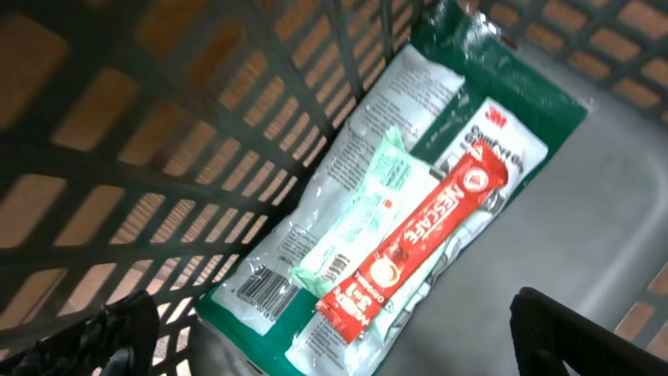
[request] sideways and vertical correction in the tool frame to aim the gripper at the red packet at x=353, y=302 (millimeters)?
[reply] right 13 mm, down 89 mm
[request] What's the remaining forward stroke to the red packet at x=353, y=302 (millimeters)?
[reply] 93 mm
